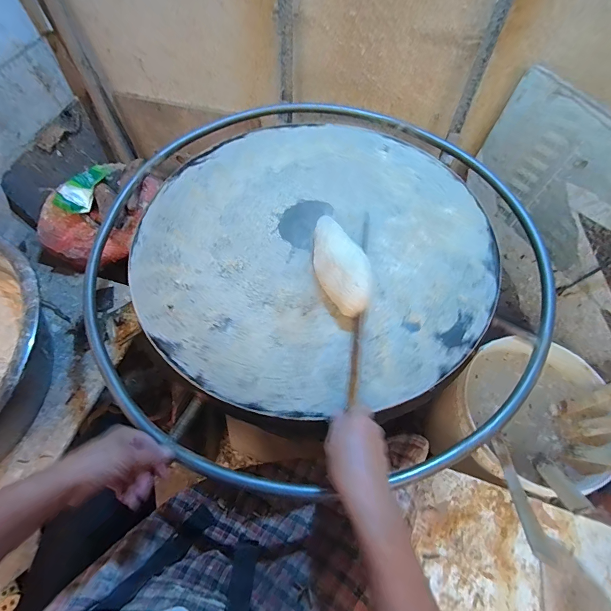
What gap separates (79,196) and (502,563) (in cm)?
111.9

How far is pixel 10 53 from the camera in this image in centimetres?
86.3

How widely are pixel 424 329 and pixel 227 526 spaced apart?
447 mm

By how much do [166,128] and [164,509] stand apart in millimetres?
1110

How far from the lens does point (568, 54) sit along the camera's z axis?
0.699 m

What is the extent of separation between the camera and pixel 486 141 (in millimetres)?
836

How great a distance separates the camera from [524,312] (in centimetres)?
89.5

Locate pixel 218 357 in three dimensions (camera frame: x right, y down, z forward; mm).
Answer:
(-128, 77, 491)

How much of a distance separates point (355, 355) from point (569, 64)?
2.608ft

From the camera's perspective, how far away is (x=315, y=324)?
0.511 metres

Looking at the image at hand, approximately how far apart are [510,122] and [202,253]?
76.2cm

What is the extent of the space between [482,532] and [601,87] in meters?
0.933

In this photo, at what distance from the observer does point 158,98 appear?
3.413 ft

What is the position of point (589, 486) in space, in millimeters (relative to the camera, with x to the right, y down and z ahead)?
(477, 304, 557)

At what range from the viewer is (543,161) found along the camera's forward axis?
0.738 metres

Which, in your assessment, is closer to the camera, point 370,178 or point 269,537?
point 269,537

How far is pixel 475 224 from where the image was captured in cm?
59.6

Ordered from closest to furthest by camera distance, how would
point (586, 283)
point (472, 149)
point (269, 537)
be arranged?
point (269, 537)
point (586, 283)
point (472, 149)

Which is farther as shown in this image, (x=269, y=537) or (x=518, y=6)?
(x=518, y=6)

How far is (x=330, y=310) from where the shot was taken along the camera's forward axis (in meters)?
0.521

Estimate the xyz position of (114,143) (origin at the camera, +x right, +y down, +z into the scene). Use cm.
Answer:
(-61.1, -51.9, 106.3)

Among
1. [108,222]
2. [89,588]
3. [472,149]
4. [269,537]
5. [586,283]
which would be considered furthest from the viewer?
[472,149]

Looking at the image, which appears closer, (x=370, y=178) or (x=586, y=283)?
(x=370, y=178)
